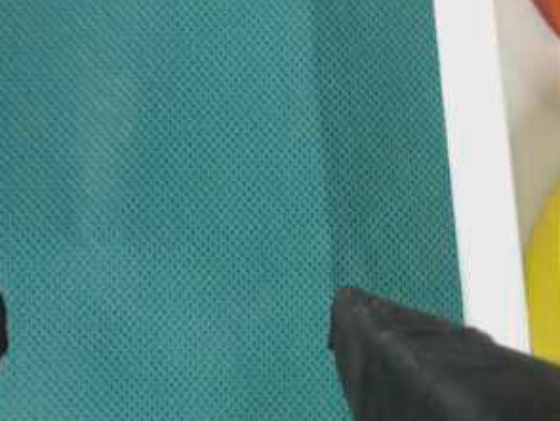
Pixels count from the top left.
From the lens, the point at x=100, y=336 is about 236 millimeters away.
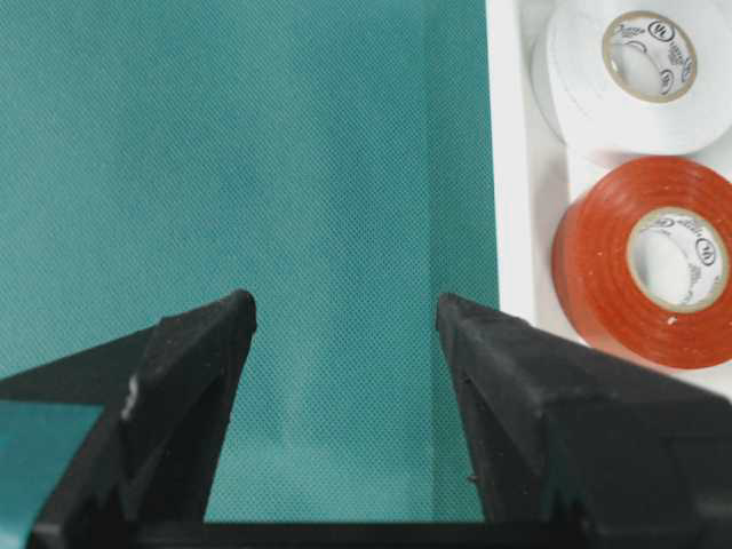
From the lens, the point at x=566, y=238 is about 252 millimeters away.
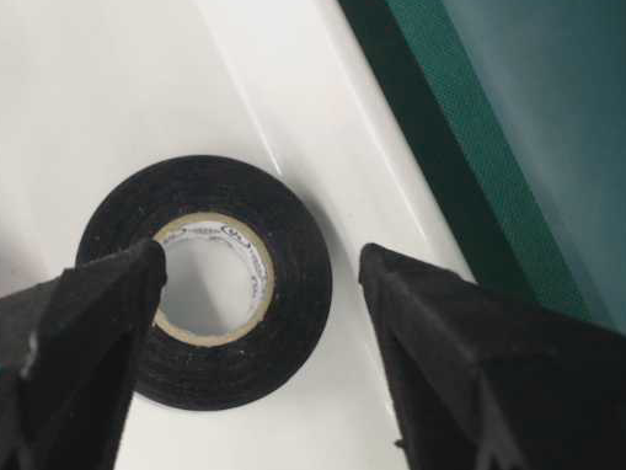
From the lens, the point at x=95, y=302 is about 110 millimeters away.
